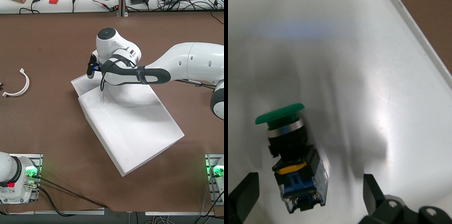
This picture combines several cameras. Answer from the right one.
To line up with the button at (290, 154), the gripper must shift left.
